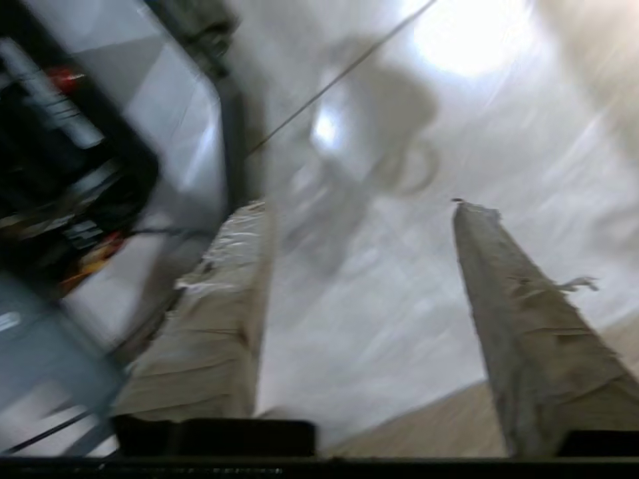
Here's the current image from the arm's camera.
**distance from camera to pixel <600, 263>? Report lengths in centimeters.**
31.8 centimeters

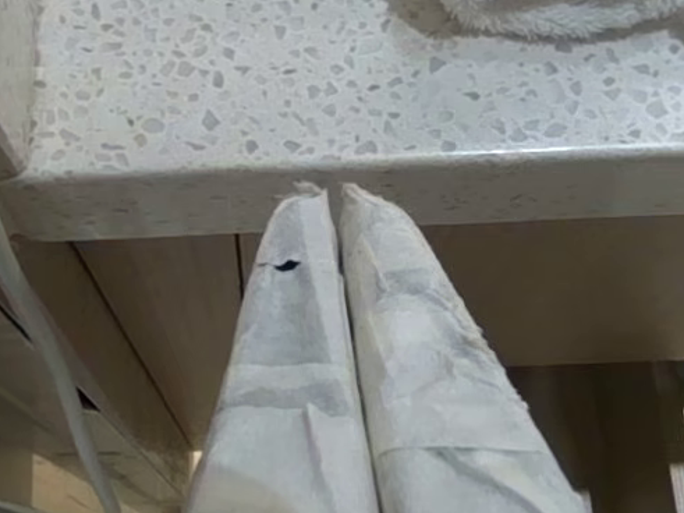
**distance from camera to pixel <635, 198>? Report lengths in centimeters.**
27.5 centimeters

